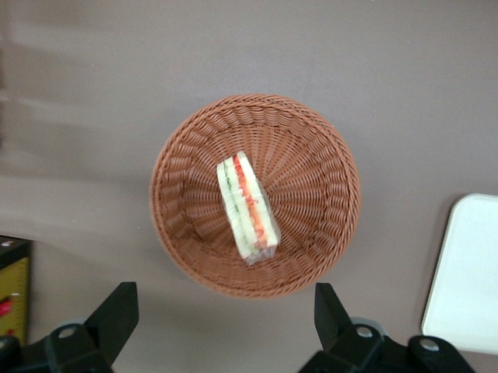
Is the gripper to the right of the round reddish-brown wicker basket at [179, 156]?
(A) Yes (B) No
(A) Yes
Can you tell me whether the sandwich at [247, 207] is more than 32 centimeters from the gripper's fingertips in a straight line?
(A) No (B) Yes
(A) No
